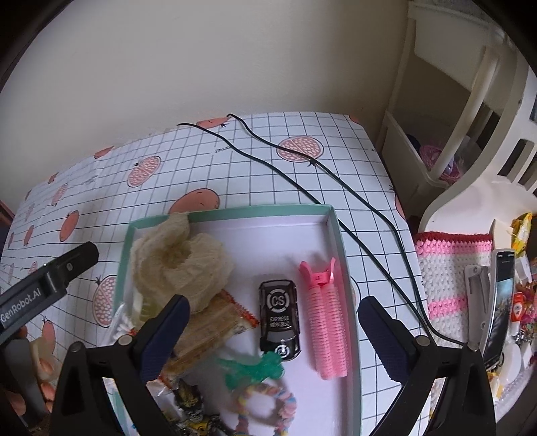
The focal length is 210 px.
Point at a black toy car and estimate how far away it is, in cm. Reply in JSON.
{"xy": [280, 329], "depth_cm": 14.9}
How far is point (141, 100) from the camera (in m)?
0.297
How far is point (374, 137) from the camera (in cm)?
40.7
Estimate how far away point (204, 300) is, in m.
0.149
